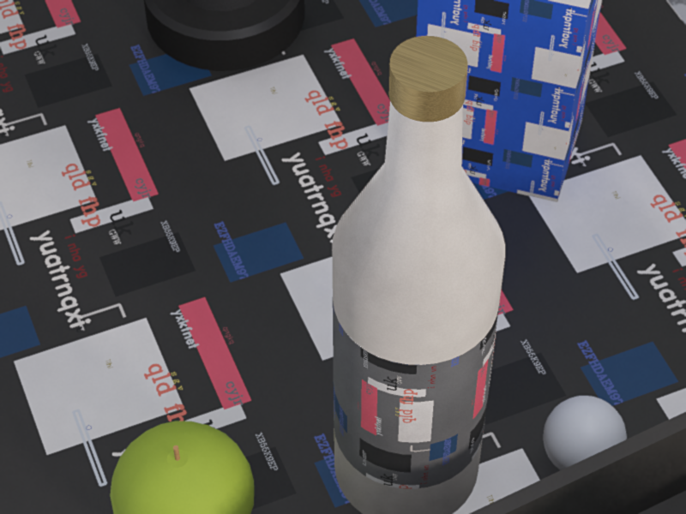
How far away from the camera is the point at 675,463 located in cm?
83.0

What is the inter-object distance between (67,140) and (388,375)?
0.35m

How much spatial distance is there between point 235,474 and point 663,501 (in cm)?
22.4

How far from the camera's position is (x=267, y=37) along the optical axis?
1035mm

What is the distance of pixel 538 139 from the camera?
0.95 metres

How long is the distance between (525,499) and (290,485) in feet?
0.47

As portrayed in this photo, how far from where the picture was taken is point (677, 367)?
91.4 cm

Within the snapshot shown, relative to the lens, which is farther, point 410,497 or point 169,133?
point 169,133

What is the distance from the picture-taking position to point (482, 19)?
888 mm

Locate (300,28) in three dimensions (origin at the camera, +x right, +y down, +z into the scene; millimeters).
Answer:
(-27, -147, 1067)

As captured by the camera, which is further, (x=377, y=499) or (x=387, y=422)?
(x=377, y=499)

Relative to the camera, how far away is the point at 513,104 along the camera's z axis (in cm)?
93.2

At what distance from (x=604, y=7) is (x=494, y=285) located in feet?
1.38

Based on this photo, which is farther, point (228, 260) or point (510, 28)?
point (228, 260)

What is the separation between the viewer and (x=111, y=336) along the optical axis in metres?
0.93

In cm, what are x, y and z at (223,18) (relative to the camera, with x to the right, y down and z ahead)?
(-7.4, -14.8, 103.1)

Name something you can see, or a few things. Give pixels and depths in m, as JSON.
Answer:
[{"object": "ball", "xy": [581, 430], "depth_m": 0.842}]

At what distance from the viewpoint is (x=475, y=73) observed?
0.92 m
